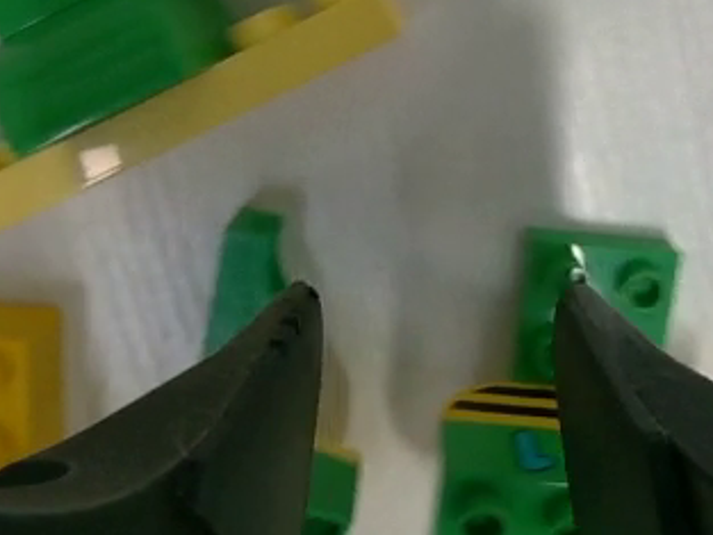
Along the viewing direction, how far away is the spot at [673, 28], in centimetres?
About 17.2cm from the camera.
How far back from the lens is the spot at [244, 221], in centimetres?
The spot at [244, 221] sits about 18.5cm away.
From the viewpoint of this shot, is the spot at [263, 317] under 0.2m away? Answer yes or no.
yes
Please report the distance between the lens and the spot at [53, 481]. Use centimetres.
That's 7.7cm.
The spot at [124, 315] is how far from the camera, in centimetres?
Looks like 20.2cm.
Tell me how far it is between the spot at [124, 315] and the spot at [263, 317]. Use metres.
They're about 0.081m apart.
